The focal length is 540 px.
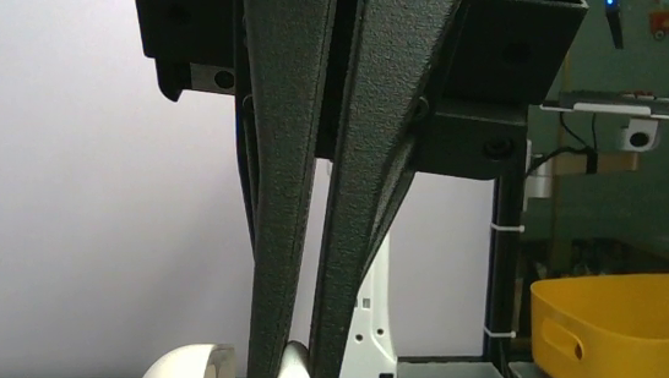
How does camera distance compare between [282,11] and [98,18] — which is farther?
[98,18]

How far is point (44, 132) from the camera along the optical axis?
2.298 feet

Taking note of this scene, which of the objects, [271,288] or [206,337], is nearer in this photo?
[271,288]

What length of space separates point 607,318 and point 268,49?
2.909 ft

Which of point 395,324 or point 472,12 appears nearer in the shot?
point 472,12

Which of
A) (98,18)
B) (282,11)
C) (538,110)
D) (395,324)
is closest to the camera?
(282,11)

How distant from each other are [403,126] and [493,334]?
78.2 cm

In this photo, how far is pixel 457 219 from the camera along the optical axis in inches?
31.13

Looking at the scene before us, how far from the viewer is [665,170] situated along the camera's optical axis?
8.660 ft

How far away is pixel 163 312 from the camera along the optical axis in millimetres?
752

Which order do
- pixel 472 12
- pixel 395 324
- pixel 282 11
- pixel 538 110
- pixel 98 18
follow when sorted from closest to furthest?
pixel 282 11 → pixel 472 12 → pixel 98 18 → pixel 538 110 → pixel 395 324

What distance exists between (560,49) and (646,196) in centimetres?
288.3

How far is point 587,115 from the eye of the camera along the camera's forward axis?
79.0cm

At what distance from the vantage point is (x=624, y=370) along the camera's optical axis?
0.649 meters

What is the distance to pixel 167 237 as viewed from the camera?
74.0cm

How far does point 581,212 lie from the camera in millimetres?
2652

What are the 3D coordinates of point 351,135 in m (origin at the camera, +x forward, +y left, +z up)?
(0.090, -0.002, 0.009)

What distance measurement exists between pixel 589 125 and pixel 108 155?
67.8 cm

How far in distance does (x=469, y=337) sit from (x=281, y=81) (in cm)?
79.8

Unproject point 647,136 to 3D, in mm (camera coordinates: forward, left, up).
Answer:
(827, -449, 75)

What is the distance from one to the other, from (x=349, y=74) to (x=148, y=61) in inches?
26.89

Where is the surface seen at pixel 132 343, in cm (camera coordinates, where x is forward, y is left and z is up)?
(75.1, 29.8, -22.8)

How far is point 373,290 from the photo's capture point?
0.451 meters
